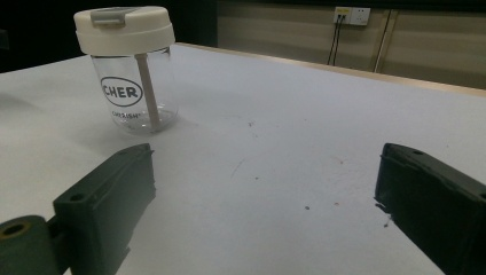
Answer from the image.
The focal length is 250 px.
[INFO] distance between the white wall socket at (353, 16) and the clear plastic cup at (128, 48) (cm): 140
